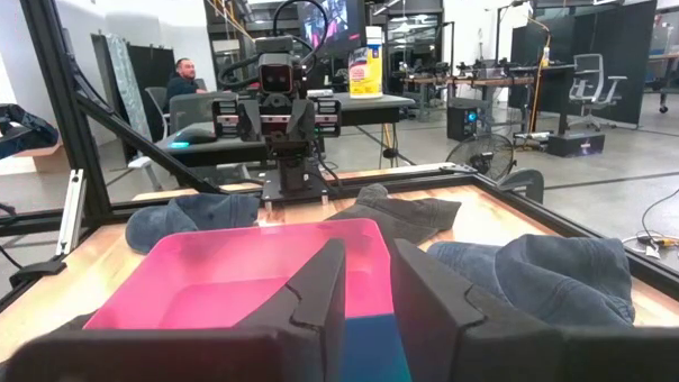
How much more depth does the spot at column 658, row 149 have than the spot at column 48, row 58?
3.440 m
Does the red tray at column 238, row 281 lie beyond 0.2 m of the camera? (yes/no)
Yes
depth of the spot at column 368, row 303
0.405 m
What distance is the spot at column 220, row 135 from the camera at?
0.536 m
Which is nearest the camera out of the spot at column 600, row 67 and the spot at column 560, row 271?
The spot at column 560, row 271
